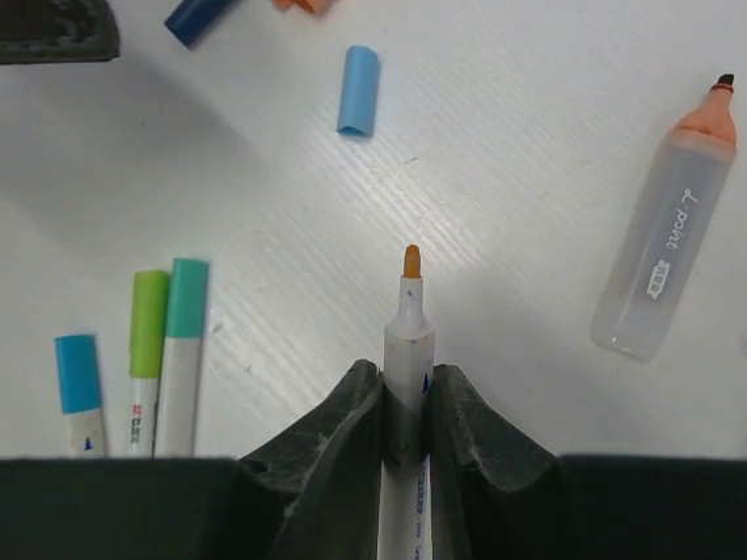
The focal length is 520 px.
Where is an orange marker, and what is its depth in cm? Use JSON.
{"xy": [697, 151], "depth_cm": 17.3}
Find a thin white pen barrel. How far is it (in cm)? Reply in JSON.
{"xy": [181, 353], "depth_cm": 19.9}
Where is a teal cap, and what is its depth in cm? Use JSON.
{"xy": [188, 287], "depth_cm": 19.6}
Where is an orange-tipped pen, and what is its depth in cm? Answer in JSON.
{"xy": [412, 272], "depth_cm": 12.2}
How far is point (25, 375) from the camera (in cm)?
20.9
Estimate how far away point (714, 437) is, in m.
0.187
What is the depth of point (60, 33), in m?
0.122
